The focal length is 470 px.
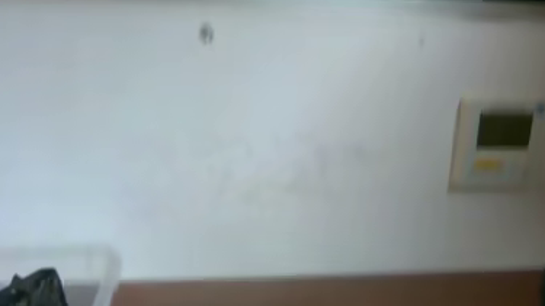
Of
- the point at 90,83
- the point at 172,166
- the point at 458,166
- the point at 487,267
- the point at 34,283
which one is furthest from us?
the point at 487,267

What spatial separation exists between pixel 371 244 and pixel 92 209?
1.257 feet

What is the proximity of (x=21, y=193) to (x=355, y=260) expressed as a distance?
45.4 centimetres

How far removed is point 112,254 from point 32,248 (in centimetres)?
10.0

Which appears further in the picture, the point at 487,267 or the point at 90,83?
the point at 487,267

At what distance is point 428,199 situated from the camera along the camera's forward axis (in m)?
0.672

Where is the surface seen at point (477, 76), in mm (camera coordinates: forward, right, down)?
(628, 281, -106)

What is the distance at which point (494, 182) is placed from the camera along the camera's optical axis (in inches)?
26.59

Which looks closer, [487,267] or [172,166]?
[172,166]

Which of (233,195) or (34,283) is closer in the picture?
(34,283)

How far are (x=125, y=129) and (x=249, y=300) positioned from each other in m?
0.270

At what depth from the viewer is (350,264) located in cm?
68.8

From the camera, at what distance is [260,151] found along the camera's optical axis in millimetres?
625

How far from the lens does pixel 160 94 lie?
1.936 feet

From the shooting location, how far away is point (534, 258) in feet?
2.364

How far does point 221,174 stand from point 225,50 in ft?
0.535

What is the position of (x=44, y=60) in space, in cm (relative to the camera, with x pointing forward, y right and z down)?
(56.4, -27.1, -11.1)

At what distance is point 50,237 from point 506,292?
2.035ft

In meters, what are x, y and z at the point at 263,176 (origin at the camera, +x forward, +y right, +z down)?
(0.635, -0.011, 0.030)

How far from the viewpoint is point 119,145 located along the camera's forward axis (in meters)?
0.602

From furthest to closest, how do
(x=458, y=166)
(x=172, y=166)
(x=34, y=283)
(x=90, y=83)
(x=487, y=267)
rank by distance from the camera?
(x=487, y=267)
(x=458, y=166)
(x=172, y=166)
(x=90, y=83)
(x=34, y=283)

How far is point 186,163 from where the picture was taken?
0.618 metres

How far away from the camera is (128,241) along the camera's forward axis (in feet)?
2.099
